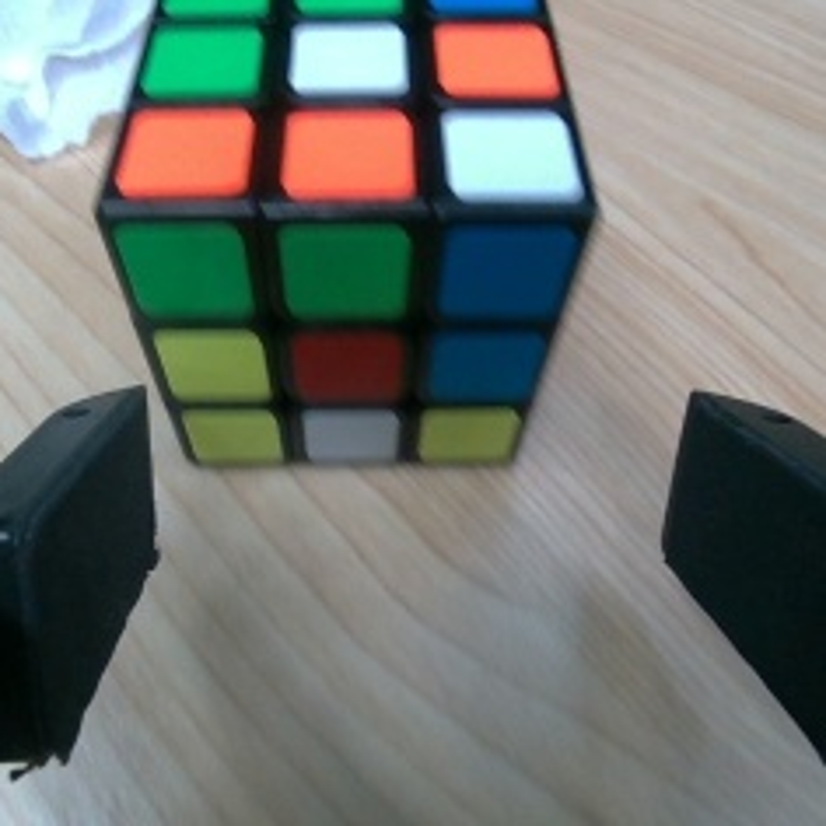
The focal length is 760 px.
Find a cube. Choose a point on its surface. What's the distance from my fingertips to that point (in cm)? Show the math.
Where the fingertips would meet: pixel (394, 464), depth ≈ 11.2 cm
Cube: pixel (348, 215), depth ≈ 8.5 cm
Ahead = object depth − fingertip depth = 8.5 − 11.2 = -2.7 cm
Right of the fingertips ≈ -0.7 cm
Down from the fingertips ≈ -3.0 cm
Straight-line distance = √(ahead² + right² + down²) = √((-2.7)² + (-0.7)² + (-3.0)²) = 4.1 cm
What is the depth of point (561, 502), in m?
0.12
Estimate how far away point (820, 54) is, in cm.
18.9
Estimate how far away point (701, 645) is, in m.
0.11
